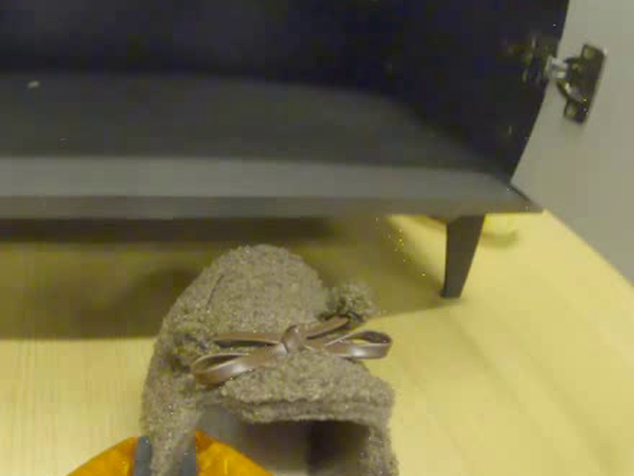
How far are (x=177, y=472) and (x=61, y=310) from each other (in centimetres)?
14.6

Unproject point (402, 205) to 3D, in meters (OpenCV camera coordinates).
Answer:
(0.041, -0.016, 0.217)

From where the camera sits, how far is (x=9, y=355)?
6.81 inches

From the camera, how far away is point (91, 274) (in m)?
0.24

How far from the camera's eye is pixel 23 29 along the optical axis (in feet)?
0.80

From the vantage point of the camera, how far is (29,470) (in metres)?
0.13

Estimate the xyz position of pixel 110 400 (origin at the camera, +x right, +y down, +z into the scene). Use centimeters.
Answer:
(-8.8, 8.6, 18.2)

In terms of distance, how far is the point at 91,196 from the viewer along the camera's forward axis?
0.15 m

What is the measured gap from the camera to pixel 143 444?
0.12 metres

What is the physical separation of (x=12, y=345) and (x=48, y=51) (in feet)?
0.77

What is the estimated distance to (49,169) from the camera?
0.15 m

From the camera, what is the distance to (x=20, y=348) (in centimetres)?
18.0

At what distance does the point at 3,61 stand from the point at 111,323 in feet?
0.75

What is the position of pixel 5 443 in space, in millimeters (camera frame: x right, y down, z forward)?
(-116, 100, 138)

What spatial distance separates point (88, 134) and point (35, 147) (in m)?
0.03

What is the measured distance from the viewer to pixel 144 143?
0.627 ft

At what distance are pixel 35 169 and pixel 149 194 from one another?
0.05 metres
